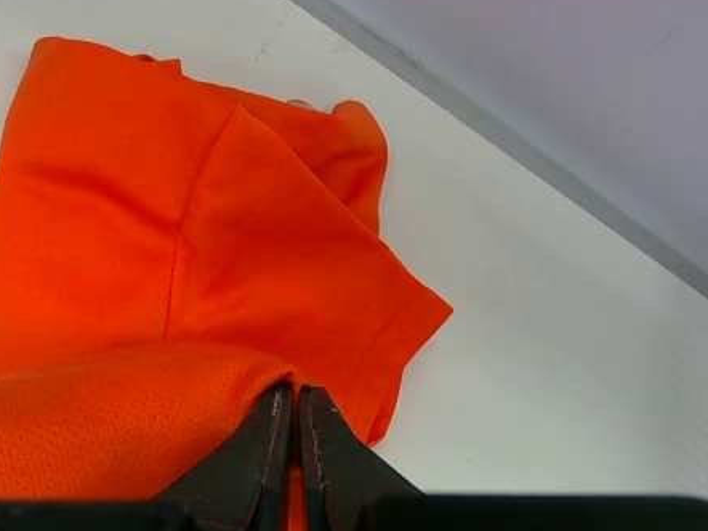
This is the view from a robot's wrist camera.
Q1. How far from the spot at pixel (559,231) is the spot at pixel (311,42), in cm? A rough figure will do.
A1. 18

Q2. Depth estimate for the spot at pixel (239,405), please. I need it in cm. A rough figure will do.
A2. 13

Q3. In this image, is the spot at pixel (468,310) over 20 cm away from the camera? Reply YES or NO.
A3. YES

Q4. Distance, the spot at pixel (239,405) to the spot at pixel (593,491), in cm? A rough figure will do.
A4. 28

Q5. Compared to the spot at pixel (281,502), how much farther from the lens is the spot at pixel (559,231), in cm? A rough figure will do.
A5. 31

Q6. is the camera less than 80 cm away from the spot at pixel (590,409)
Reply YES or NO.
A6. YES

